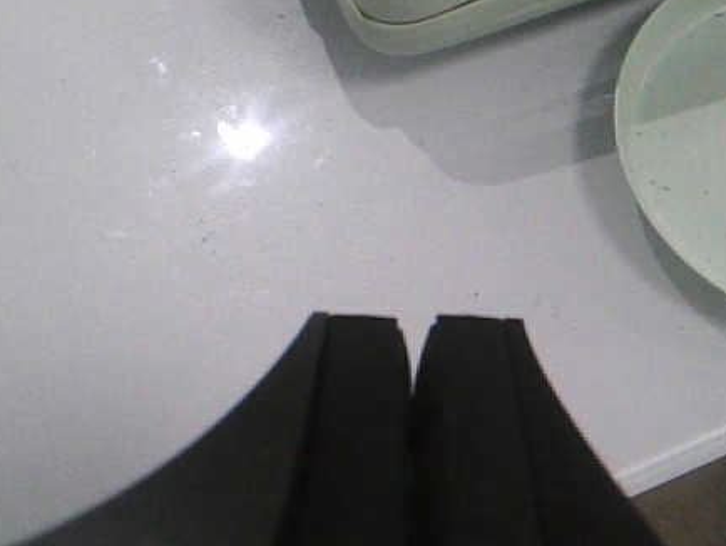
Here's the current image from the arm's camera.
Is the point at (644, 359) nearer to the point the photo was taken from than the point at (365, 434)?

no

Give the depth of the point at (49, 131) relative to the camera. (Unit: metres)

0.414 m

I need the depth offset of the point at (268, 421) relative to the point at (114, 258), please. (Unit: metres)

-0.299 m

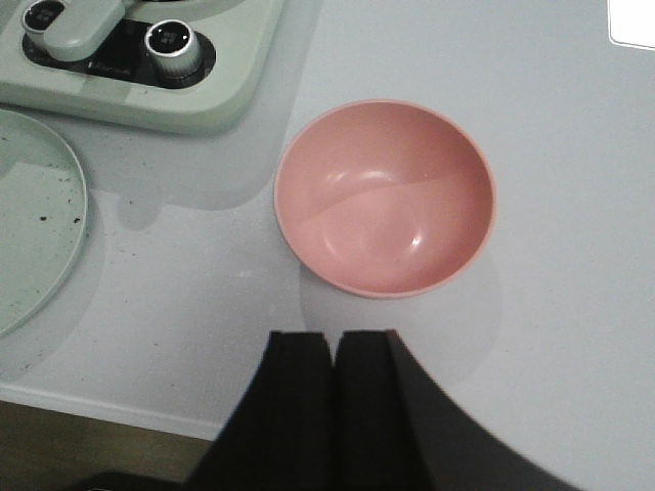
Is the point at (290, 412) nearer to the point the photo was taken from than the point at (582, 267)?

yes

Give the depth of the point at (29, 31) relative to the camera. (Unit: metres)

0.333 m

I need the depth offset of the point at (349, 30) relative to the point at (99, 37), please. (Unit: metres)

0.124 m

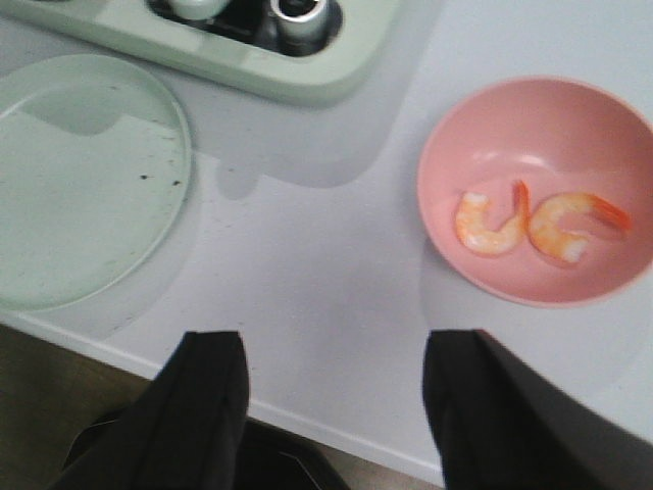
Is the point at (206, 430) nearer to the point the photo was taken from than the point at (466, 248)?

yes

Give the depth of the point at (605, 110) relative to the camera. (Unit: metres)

0.291 m

